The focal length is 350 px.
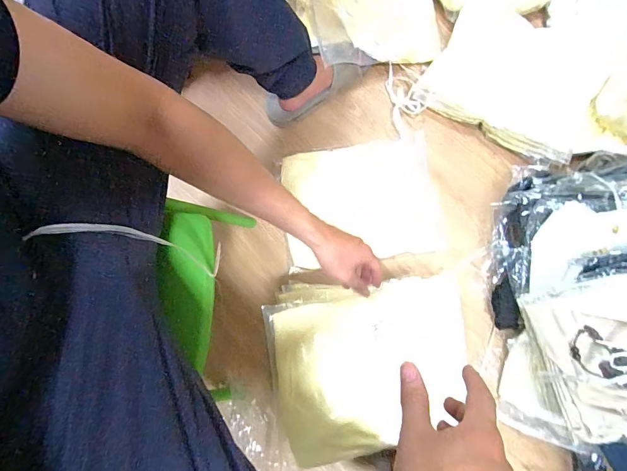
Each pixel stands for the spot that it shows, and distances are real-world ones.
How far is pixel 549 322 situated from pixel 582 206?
0.210m

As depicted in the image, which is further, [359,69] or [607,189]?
[359,69]

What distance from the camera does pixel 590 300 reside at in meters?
0.518

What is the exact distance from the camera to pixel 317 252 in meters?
0.476

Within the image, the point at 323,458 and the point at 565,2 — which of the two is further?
the point at 565,2

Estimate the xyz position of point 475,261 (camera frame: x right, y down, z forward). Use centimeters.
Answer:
(31.7, 5.1, 68.8)

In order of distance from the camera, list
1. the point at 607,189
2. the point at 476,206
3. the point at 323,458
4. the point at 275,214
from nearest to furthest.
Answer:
the point at 275,214
the point at 323,458
the point at 607,189
the point at 476,206

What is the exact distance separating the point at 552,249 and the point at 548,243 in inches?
0.48

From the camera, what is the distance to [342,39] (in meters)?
0.727

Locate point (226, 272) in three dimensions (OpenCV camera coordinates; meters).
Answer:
(-0.184, 0.078, 0.739)

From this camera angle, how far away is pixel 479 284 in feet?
2.243

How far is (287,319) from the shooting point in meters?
0.548

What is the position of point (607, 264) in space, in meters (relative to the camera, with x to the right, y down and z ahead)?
(0.469, 0.046, 0.560)

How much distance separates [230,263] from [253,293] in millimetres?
80

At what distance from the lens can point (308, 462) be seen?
537 millimetres

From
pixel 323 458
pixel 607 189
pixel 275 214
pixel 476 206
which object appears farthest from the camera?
pixel 476 206

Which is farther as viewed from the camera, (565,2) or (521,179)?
(565,2)

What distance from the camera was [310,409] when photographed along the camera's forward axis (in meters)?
0.539

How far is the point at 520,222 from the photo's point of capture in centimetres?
63.6

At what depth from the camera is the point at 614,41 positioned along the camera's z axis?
0.726 meters

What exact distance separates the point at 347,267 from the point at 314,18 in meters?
0.536

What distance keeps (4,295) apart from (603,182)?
0.847 meters

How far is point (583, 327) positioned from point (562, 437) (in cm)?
22.5
